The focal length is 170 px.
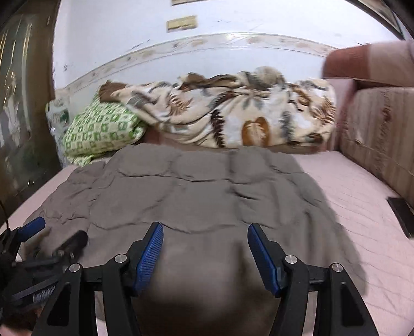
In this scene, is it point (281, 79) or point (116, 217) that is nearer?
point (116, 217)

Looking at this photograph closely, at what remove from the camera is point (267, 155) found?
10.91 inches

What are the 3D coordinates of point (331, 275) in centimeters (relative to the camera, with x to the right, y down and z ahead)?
(6.1, 5.0, 5.1)

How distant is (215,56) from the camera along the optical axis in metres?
0.77

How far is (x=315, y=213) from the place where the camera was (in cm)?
15.3

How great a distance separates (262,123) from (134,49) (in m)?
0.88

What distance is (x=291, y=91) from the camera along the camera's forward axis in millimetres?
636

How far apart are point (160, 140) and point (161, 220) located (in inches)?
21.64

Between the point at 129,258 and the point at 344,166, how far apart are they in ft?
2.12

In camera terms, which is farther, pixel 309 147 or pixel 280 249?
pixel 309 147

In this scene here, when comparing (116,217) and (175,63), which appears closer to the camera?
(116,217)

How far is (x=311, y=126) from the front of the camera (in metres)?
0.54

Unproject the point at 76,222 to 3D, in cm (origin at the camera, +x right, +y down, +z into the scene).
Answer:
(-16.7, 6.5, 15.9)

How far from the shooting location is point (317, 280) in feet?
0.18

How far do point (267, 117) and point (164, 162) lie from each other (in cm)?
45.4

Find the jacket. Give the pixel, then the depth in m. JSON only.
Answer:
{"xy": [196, 195], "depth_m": 0.196}

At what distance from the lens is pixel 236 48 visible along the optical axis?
740mm

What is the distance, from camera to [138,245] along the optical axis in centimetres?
8.4
